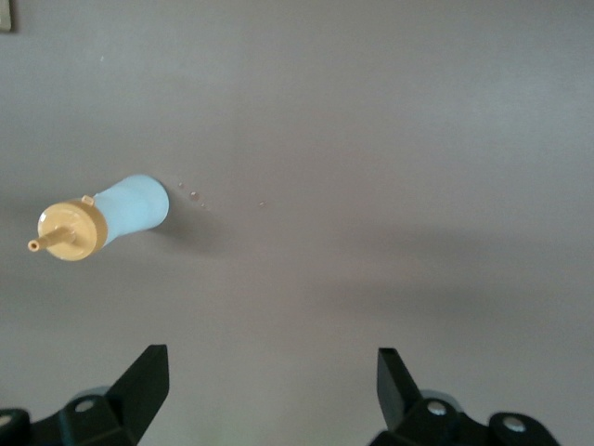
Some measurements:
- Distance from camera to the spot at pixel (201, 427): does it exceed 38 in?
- no
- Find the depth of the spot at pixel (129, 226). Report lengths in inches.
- It's 15.0 in away.
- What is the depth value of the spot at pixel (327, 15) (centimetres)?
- It's roughly 41.5 cm from the lens.
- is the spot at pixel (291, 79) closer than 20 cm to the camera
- no
